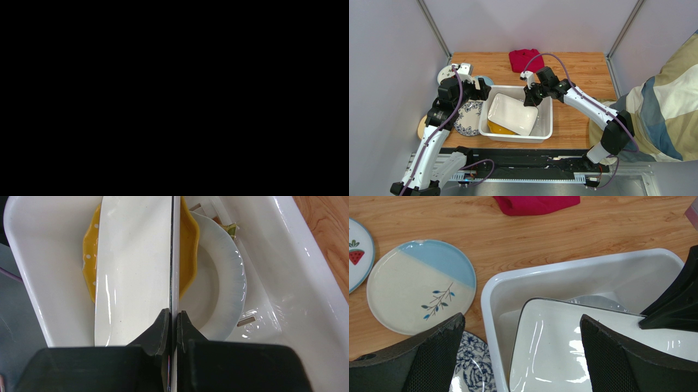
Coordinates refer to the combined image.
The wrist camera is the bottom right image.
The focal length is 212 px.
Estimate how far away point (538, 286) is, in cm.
34.2
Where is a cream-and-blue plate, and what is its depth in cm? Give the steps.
Location: (419, 285)
Edge pixels: (369, 306), (470, 263)
Apparent size = √((470 - 369)² + (306 - 263)²) = 110 px
Real size ≈ 20.8 cm
Distance from the camera = focal length × real size / apparent size = 212 × 20.8 / 110 = 40.1 cm
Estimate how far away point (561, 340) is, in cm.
27.4
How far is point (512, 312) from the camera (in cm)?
42.4
